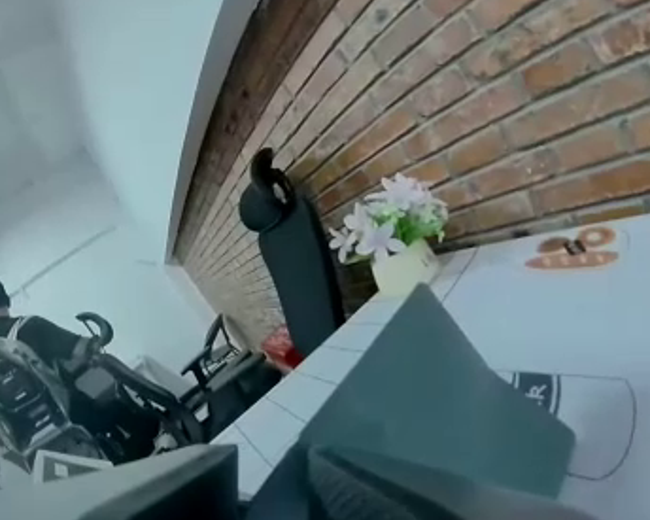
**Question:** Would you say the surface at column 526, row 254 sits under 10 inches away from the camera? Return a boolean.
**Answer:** False

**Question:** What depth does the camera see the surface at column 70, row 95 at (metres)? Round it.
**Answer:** 1.77 metres

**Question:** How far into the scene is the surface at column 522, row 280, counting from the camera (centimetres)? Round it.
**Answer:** 35 centimetres

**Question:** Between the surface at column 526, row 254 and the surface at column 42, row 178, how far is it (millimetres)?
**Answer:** 3980 millimetres

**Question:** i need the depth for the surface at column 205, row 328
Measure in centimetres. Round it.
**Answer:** 289 centimetres

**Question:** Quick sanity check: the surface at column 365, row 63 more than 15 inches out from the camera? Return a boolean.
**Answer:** True

